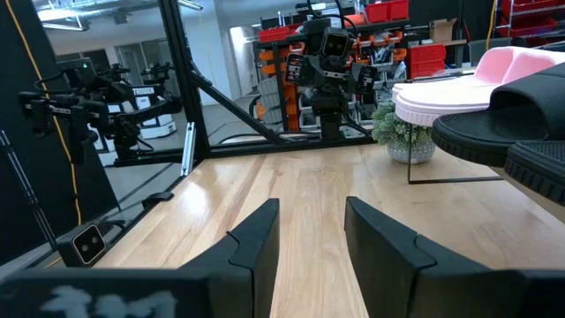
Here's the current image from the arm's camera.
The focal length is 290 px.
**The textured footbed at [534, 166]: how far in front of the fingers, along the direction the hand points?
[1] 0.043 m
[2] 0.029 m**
[1]

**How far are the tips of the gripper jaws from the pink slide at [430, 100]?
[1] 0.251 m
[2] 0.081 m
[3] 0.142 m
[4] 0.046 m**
[1]

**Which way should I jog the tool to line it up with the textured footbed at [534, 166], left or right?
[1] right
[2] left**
[1]

